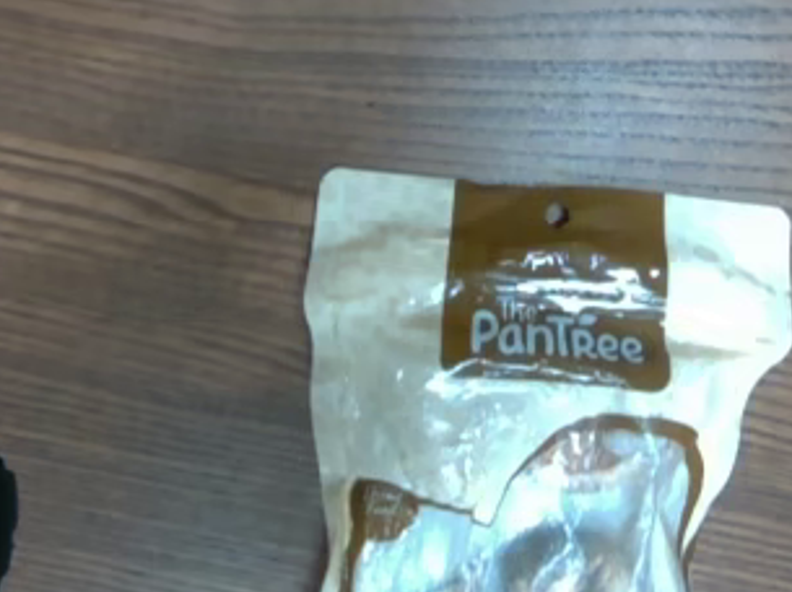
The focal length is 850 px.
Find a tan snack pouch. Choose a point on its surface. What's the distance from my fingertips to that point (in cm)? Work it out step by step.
Where the fingertips would meet: pixel (439, 491), depth ≈ 9.5 cm
Tan snack pouch: pixel (551, 320), depth ≈ 26.0 cm
Forward = object depth - fingertip depth = 26.0 - 9.5 = 16.5 cm
Right of the fingertips ≈ 3.3 cm
Down from the fingertips ≈ 0.6 cm
Total distance = sqrt(forward^2 + right^2 + down^2) = sqrt(16.5^2 + 3.3^2 + 0.6^2) = 16.8 cm
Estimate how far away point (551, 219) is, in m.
0.27
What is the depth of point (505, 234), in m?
0.27
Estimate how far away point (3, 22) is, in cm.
27.1
